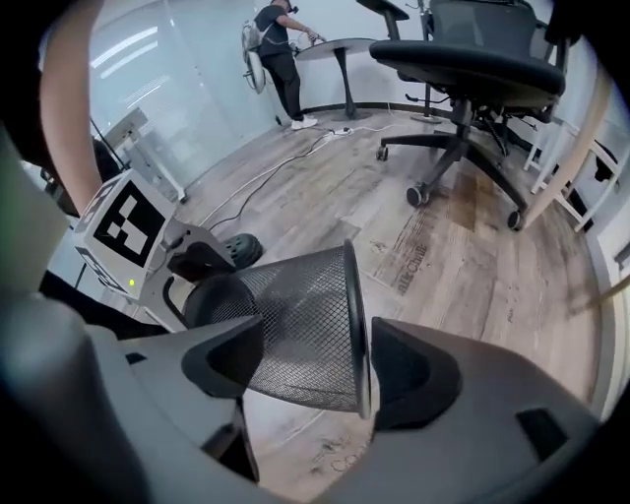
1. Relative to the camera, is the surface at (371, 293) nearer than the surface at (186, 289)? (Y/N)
Y
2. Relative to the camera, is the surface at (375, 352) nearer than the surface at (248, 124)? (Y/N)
Y
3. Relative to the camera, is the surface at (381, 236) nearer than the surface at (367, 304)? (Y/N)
N
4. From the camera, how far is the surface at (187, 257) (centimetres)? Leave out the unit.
16.2
